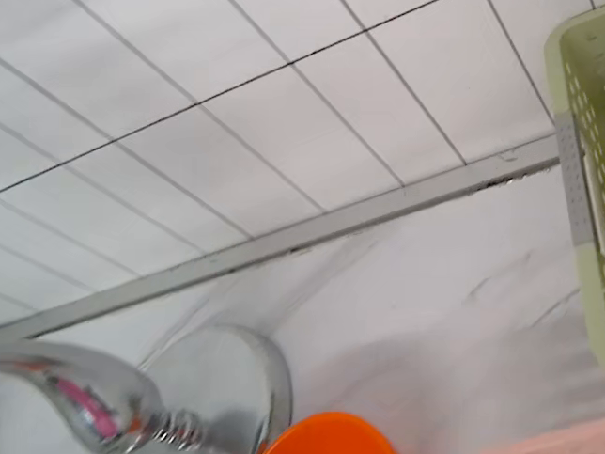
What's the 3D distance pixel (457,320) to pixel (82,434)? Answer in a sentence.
The distance is about 23.4 centimetres.
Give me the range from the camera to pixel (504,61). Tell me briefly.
Looks like 40.1 centimetres.
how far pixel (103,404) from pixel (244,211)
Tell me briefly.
Just about 18.7 centimetres.
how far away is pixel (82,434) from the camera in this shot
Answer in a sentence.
I'd say 44.8 centimetres.
